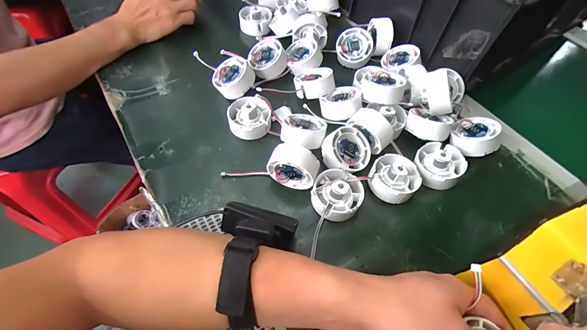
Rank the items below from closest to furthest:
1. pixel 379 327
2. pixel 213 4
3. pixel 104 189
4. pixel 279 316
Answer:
pixel 379 327 → pixel 279 316 → pixel 213 4 → pixel 104 189

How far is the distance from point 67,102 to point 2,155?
166 millimetres

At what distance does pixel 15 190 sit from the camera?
2.372 ft

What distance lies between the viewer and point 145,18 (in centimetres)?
43.8

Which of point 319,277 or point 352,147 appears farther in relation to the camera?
point 352,147

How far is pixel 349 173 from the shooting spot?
0.331 meters

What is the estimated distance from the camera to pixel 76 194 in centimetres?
126.6

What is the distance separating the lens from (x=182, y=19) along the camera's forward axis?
17.96 inches

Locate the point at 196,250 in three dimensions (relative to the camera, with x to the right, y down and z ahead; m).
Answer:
(-0.077, 0.068, 0.231)

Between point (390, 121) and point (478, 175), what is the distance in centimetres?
12.4

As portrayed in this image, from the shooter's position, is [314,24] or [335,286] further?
[314,24]

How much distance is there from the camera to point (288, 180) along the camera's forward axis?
33.5 centimetres

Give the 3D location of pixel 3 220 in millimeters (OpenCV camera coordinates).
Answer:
(-1200, 231, 1200)

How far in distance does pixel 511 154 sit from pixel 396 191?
179mm

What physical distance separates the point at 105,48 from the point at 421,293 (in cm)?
48.5

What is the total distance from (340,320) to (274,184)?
165 millimetres

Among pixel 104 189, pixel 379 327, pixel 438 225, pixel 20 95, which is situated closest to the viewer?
pixel 379 327

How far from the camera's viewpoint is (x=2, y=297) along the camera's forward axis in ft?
0.665

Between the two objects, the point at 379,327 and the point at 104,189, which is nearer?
the point at 379,327

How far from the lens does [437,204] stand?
0.329 metres

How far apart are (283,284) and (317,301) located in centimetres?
2.6

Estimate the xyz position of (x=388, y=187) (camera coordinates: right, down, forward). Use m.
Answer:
(0.103, 0.025, 0.316)

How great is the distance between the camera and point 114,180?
1.267m
